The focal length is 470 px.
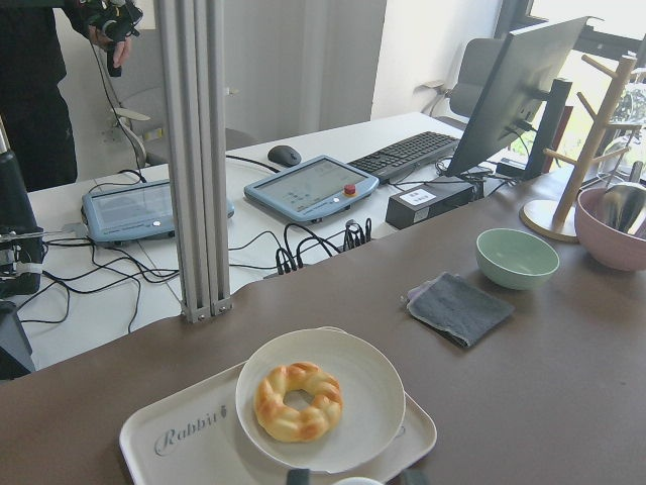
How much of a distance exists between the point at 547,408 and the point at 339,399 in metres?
0.282

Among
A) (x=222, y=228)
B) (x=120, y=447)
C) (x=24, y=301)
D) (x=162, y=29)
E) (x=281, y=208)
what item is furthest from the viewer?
(x=281, y=208)

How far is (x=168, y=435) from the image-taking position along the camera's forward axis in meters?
0.526

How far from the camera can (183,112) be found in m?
0.527

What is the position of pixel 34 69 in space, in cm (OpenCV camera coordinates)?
(-80.0, -48.8, 129.5)

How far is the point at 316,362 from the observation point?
24.79 inches

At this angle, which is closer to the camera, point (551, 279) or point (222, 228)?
point (222, 228)

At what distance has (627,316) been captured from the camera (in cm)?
78.1

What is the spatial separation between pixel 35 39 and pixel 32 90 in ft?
0.448

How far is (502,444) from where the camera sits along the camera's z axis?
1.846 ft

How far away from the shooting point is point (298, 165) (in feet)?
4.359

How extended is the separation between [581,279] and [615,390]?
26.8cm

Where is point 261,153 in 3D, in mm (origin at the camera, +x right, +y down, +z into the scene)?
(-189, -283, 1444)

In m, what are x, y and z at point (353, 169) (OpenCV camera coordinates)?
(0.086, -0.216, 1.337)

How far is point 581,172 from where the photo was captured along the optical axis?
94.3 cm

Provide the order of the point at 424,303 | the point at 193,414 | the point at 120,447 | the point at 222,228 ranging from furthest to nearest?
the point at 424,303
the point at 222,228
the point at 193,414
the point at 120,447

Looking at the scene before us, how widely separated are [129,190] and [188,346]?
629mm

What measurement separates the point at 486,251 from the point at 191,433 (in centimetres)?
60.4

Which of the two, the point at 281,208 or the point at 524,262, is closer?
the point at 524,262

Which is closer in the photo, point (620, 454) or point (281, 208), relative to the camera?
point (620, 454)

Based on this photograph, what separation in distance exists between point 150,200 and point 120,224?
117 mm

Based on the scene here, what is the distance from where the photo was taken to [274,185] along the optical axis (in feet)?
4.019

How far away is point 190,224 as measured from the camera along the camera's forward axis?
1.915 feet
